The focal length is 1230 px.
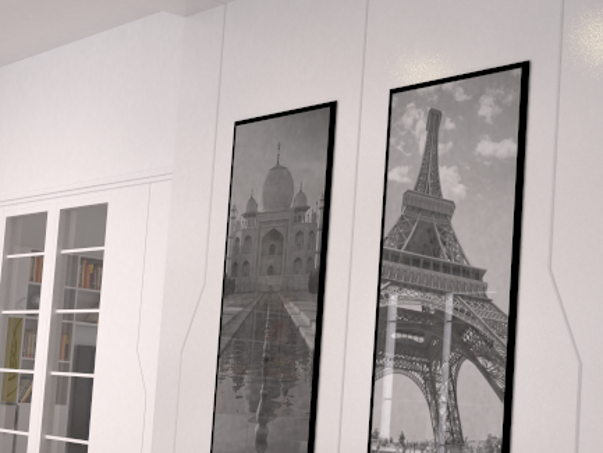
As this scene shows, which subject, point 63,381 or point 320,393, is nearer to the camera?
point 320,393

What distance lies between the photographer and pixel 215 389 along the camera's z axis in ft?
20.5

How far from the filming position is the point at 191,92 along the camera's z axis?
22.3 feet

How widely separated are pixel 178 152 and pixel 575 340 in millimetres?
2893

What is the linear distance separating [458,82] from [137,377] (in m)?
2.88

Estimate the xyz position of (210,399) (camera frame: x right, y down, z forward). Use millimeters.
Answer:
(-465, 886, 6288)

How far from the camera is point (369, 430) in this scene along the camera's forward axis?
538 cm

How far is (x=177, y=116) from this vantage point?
6.88m

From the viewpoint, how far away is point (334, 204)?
18.9ft

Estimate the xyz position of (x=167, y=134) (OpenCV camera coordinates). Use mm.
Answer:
(-784, -536, 7231)

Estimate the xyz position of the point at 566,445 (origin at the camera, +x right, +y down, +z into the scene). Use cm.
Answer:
(98, 81, 460)

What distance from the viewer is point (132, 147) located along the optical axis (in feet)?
24.6

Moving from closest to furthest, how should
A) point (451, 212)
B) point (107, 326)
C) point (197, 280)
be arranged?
point (451, 212) → point (197, 280) → point (107, 326)

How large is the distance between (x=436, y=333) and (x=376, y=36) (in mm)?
1449

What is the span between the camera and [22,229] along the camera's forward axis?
28.0 feet

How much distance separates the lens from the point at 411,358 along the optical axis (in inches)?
206

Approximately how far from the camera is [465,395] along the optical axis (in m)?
4.98

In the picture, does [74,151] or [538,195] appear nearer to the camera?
[538,195]

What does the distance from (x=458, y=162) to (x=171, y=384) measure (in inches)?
87.6

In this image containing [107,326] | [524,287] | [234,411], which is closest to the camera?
[524,287]

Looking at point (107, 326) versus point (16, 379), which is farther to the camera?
point (16, 379)

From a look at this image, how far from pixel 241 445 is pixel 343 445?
717mm

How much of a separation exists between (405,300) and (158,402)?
6.31 ft
